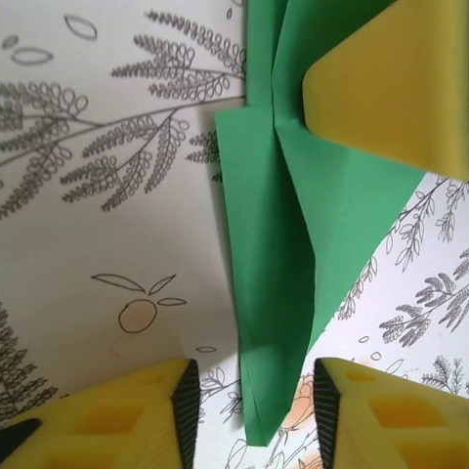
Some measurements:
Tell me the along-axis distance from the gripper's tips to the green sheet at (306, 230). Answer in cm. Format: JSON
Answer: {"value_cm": 2.6}
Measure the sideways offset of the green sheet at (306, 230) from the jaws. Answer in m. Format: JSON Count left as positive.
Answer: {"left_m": -0.014}
